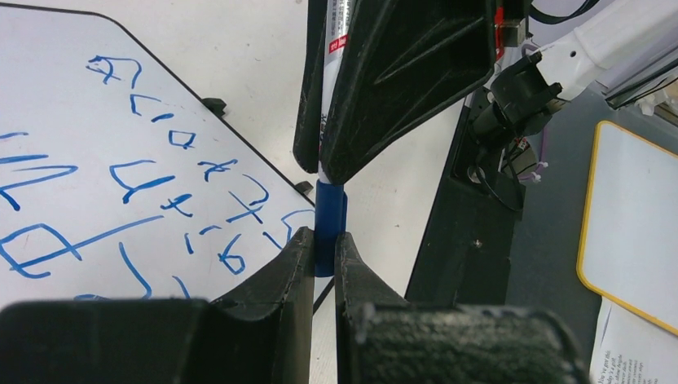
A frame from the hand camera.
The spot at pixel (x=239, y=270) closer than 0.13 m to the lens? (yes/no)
no

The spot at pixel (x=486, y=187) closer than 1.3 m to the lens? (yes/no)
yes

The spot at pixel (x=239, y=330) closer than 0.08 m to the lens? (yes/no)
yes

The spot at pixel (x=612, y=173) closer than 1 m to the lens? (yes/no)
yes

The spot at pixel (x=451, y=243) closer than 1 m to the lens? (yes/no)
yes

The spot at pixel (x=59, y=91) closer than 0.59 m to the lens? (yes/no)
yes

